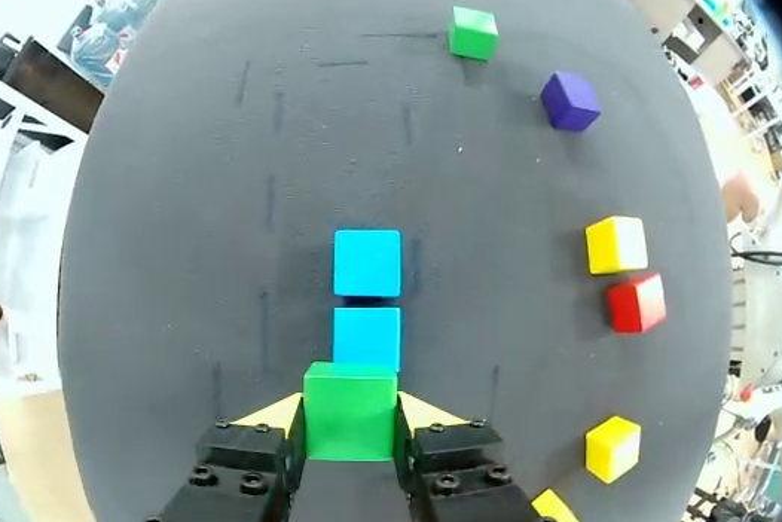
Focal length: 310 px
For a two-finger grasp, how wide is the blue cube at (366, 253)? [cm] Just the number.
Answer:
3.0
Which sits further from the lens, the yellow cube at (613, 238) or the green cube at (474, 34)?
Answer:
green cube
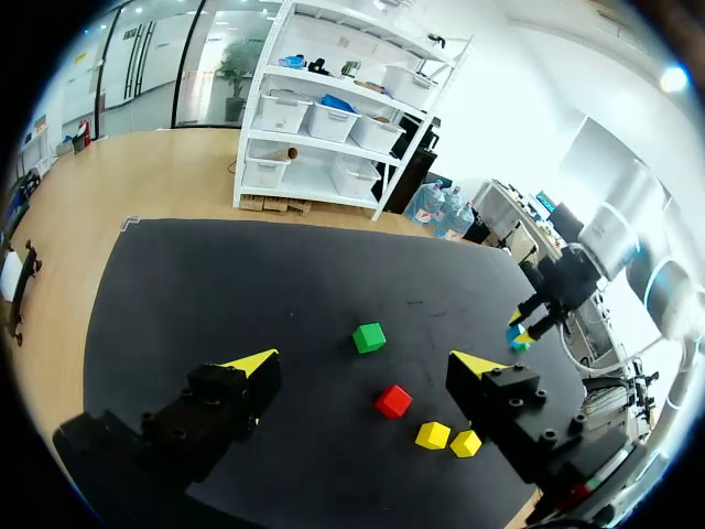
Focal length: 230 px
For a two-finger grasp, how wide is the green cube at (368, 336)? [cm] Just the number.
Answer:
4.0
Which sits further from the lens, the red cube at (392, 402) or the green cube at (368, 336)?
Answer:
green cube
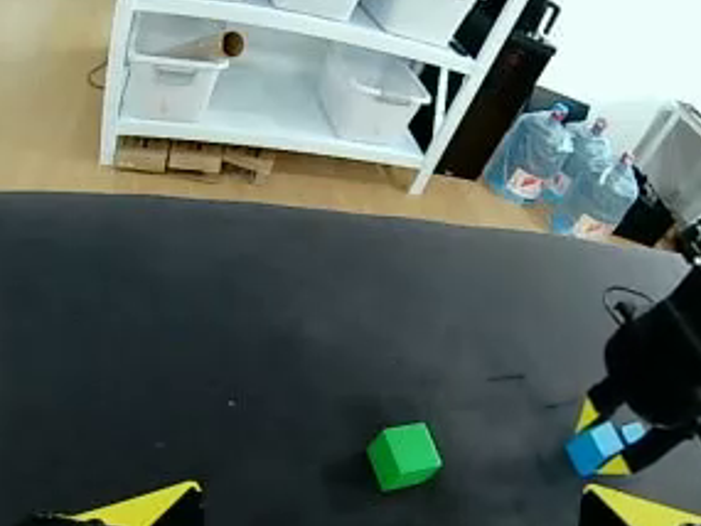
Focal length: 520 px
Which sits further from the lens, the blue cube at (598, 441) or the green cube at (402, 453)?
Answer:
blue cube
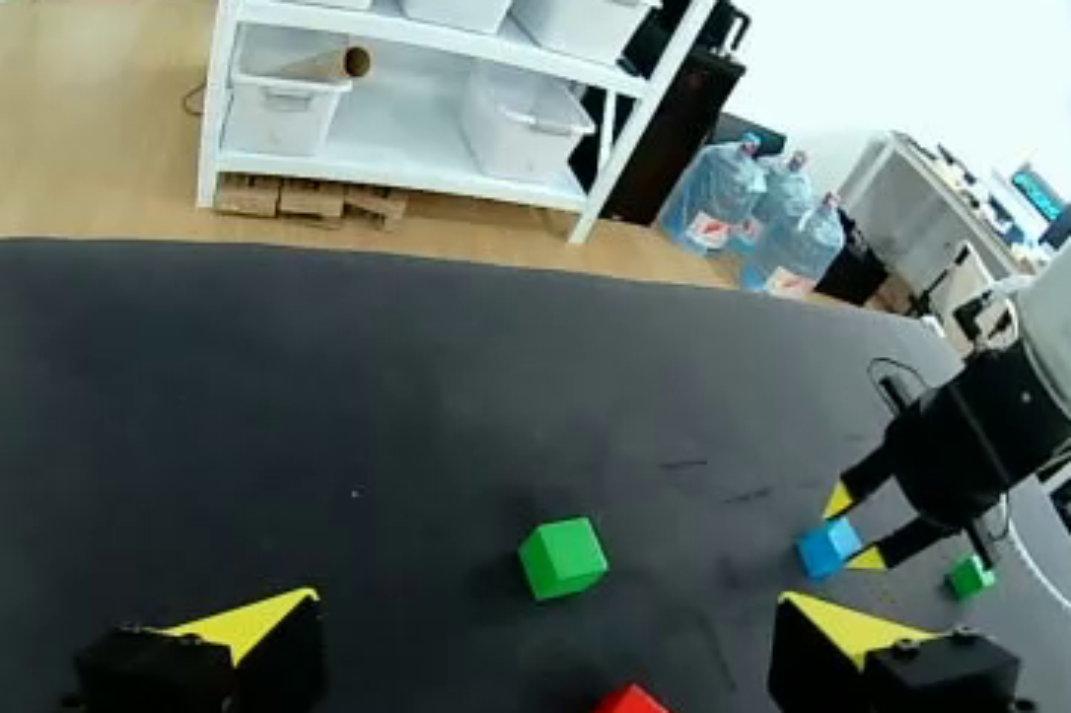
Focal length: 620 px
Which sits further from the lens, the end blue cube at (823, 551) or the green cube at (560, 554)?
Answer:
end blue cube
